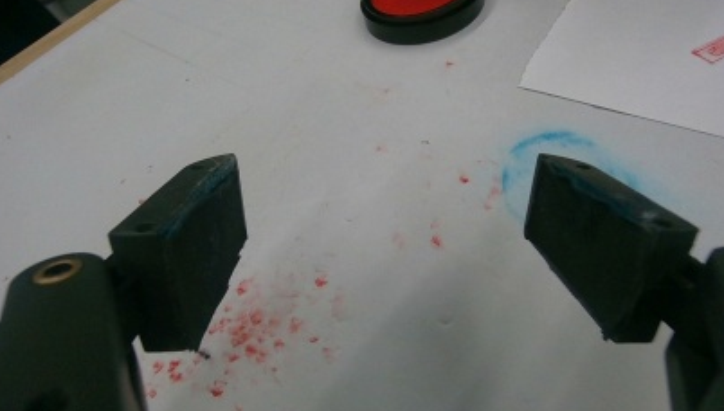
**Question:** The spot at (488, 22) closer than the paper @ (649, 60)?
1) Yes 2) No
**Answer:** 2

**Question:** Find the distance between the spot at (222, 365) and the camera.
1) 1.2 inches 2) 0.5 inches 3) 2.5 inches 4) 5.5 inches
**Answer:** 4

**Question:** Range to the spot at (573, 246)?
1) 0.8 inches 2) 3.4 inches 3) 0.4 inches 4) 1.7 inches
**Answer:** 2

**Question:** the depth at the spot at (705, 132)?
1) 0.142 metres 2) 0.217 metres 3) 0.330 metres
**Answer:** 1

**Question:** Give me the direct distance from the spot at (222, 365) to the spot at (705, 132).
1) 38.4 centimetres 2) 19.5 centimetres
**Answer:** 2

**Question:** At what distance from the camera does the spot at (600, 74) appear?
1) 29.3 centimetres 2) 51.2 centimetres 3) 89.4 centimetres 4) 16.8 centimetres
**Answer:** 4

